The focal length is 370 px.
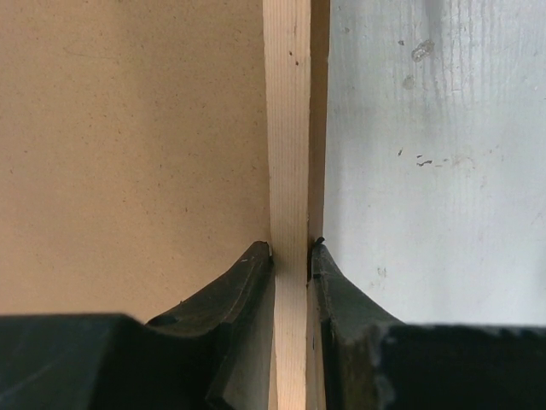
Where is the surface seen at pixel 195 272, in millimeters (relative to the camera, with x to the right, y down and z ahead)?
(-36, 31, 176)

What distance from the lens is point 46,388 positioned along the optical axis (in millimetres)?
32

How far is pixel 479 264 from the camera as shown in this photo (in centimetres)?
23.7

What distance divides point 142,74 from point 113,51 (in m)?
0.01

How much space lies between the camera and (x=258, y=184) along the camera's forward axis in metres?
0.15

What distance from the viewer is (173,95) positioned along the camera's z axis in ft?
0.49

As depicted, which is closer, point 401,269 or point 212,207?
point 212,207

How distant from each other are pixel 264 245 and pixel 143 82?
7.9 centimetres

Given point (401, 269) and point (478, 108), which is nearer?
point (478, 108)

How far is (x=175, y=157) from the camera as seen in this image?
156 millimetres

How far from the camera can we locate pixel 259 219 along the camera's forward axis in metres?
0.16

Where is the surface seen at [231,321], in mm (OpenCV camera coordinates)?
(-8, 23, 74)

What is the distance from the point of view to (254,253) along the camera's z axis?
128 millimetres

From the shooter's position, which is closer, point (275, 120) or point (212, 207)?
point (275, 120)

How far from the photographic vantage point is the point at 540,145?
0.20 meters

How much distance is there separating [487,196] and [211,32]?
7.16 inches

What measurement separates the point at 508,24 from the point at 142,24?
171mm

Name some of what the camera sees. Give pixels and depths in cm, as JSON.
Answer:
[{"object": "pale moulding strip", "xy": [287, 128], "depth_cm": 12.4}, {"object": "backing", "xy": [98, 154], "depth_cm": 16.0}]
